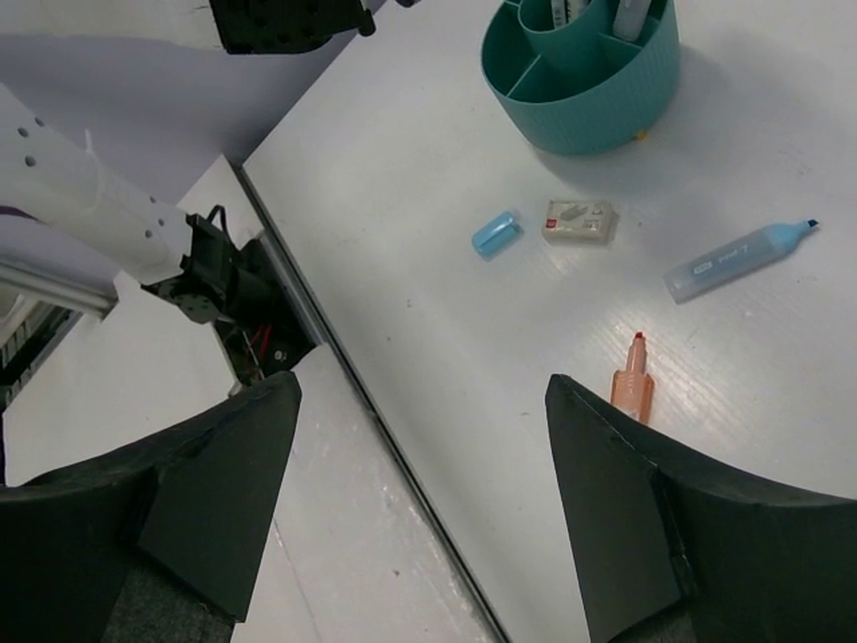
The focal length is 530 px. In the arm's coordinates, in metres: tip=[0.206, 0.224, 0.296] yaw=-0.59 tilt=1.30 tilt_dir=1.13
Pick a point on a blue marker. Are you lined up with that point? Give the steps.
Blue marker: pixel (774, 241)
Where the gripper would land, going straight down: (627, 475)
Offset right in the picture ≈ 0.122 m
Offset up in the picture ≈ 0.149 m
Picture right, in the arm's axes = (cos(yaw), sin(yaw)) = (cos(-0.59), sin(-0.59)) = (0.831, -0.556)
Picture up, in the arm's axes = (-sin(yaw), cos(yaw)) = (0.556, 0.831)
Move = offset right × picture right + offset up × picture up = 0.122 × (0.831, -0.556) + 0.149 × (0.556, 0.831) = (0.184, 0.056) m
Target = tip + move = (0.206, 0.224) + (0.184, 0.056) = (0.390, 0.280) m
Distance to move = √(0.184² + 0.056²) = 0.192 m
Lined up (within 0.02 m)? 0.192 ≥ 0.02, so no
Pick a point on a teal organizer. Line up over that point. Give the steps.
Teal organizer: pixel (613, 81)
Where the gripper would land, going straight down: (627, 475)
Offset right in the picture ≈ 0.045 m (as if seen from straight overhead; perspective puts the point's pixel left of the landing spot)
Offset up in the picture ≈ 0.258 m
Picture right, in the arm's axes = (cos(yaw), sin(yaw)) = (cos(-0.59), sin(-0.59)) = (0.831, -0.556)
Picture up, in the arm's axes = (-sin(yaw), cos(yaw)) = (0.556, 0.831)
Move = offset right × picture right + offset up × picture up = 0.045 × (0.831, -0.556) + 0.258 × (0.556, 0.831) = (0.181, 0.189) m
Target = tip + move = (0.206, 0.224) + (0.181, 0.189) = (0.387, 0.413) m
Distance to move = √(0.181² + 0.189²) = 0.262 m
Lined up before moving (within 0.02 m)? 0.262 ≥ 0.02, so no
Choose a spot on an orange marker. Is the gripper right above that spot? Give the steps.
Orange marker: pixel (632, 391)
Where the gripper would land, going straight down: (627, 475)
Offset right in the picture ≈ 0.013 m
Offset up in the picture ≈ 0.056 m
Picture right, in the arm's axes = (cos(yaw), sin(yaw)) = (cos(-0.59), sin(-0.59)) = (0.831, -0.556)
Picture up, in the arm's axes = (-sin(yaw), cos(yaw)) = (0.556, 0.831)
Move = offset right × picture right + offset up × picture up = 0.013 × (0.831, -0.556) + 0.056 × (0.556, 0.831) = (0.042, 0.039) m
Target = tip + move = (0.206, 0.224) + (0.042, 0.039) = (0.248, 0.263) m
Distance to move = √(0.042² + 0.039²) = 0.057 m
Lined up (within 0.02 m)? 0.057 ≥ 0.02, so no
